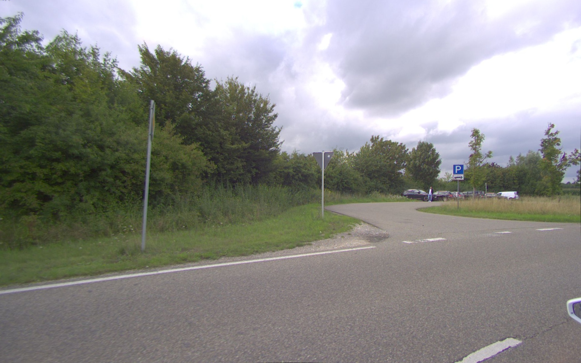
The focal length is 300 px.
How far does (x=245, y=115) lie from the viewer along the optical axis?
19014mm

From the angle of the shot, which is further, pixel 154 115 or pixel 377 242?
pixel 154 115

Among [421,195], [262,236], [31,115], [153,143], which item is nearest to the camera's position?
[262,236]

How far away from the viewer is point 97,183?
9322mm

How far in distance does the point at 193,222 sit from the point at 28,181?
4636 millimetres

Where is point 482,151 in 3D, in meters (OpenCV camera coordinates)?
(13.80, -2.23, 21.69)

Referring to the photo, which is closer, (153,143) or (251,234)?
(251,234)

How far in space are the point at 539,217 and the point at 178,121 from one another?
58.1 feet

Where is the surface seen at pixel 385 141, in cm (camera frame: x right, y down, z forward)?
(1507, -659, 4857)

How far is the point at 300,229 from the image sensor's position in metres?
9.28

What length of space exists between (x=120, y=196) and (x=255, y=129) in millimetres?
10540

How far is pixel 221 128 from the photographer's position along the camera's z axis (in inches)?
693

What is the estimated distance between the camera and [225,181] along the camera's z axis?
18.2m

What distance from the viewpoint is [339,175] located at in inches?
1313

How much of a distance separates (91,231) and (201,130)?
9302 mm

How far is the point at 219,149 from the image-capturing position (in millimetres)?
17034

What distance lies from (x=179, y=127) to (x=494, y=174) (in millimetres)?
71976

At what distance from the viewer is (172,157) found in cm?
1141

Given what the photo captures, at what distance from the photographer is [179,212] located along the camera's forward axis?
33.7ft

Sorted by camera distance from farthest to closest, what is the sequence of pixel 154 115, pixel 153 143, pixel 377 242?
pixel 154 115
pixel 153 143
pixel 377 242

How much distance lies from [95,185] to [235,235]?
4.94m

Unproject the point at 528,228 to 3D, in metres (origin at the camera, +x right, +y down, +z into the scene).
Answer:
(7.75, 1.42, 9.80)

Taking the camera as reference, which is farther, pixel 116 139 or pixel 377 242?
pixel 116 139
